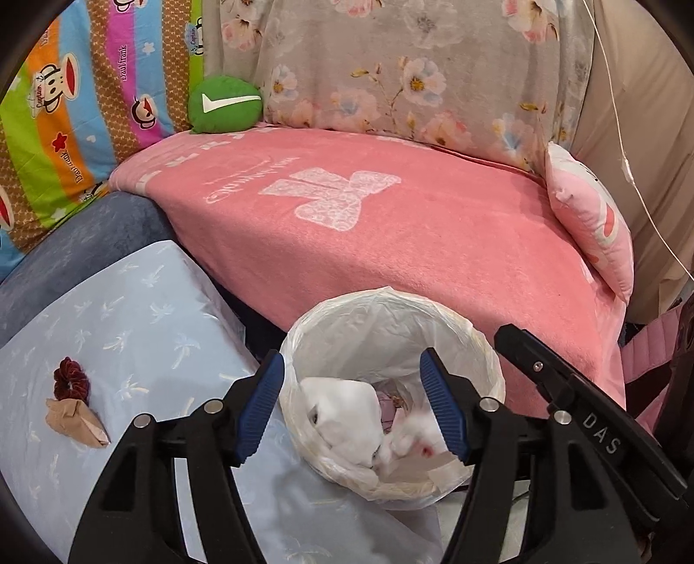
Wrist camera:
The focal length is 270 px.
Find the depth of the surface at <393, 162>. I need it in centimetres.
About 65.2 cm
Determine the additional camera distance of the surface at <404, 163> over the surface at <324, 222>. I need it in centimetres.
About 23.7 cm
checking depth order, the surface at <321, 320> or the surface at <302, 437> nearer the camera?
The surface at <302, 437>
Determine the additional camera distance of the surface at <547, 263> over the surface at <305, 366>. I need it in centimetres.
About 6.3 cm
